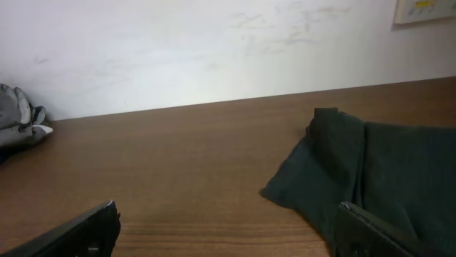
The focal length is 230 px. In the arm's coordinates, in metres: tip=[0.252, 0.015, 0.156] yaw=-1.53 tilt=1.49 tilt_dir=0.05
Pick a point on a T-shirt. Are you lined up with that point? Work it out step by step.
T-shirt: pixel (357, 171)
Spot straight below the gripper: below the picture
Gap right in the picture ≈ 0.156 m
Gap up in the picture ≈ 0.178 m
Picture right, in the arm's axes = (cos(yaw), sin(yaw)) = (cos(-1.53), sin(-1.53)) = (0.041, -0.999)
Picture up, in the arm's axes = (-sin(yaw), cos(yaw)) = (0.999, 0.041)
Move = gap right · picture right + gap up · picture up = 0.156 · (0.041, -0.999) + 0.178 · (0.999, 0.041) = (0.184, -0.149) m
Target = tip + move = (0.252, 0.015) + (0.184, -0.149) = (0.436, -0.134) m
Distance to move = √(0.184² + (-0.149)²) = 0.237 m
Lined up (within 0.02 m)? 0.237 ≥ 0.02, so no
